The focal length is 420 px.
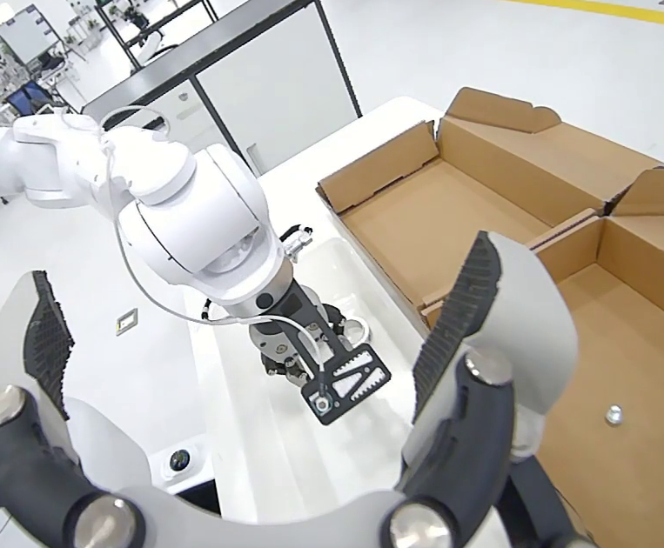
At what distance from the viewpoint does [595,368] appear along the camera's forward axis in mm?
432

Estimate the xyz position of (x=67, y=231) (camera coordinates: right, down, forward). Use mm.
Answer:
(-1828, -274, 2623)

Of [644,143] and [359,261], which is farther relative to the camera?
[644,143]

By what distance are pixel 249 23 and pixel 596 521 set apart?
110.4 cm

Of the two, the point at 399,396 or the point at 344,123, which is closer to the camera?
the point at 399,396

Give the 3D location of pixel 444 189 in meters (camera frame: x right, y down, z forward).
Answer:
(0.166, -0.129, 0.670)

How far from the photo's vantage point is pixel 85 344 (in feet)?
5.721

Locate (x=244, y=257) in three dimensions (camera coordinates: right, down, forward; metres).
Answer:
(-0.076, -0.012, 0.340)

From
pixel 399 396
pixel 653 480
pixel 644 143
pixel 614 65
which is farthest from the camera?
pixel 614 65

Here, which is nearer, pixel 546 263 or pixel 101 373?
pixel 546 263

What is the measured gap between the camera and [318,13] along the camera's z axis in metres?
0.987

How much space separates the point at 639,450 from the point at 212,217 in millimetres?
400

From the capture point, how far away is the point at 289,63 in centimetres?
101.7

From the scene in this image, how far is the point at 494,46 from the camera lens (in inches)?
89.15

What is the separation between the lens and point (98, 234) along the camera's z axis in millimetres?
2425

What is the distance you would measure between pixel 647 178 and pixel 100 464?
2.219 ft

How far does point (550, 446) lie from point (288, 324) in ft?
0.846

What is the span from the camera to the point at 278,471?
0.463 meters

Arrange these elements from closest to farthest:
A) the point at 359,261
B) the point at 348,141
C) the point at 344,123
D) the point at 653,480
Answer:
1. the point at 653,480
2. the point at 359,261
3. the point at 348,141
4. the point at 344,123

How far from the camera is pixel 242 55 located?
957 millimetres

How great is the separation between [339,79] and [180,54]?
43.9 centimetres

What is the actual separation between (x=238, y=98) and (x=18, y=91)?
13.028 ft

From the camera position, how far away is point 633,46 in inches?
72.78
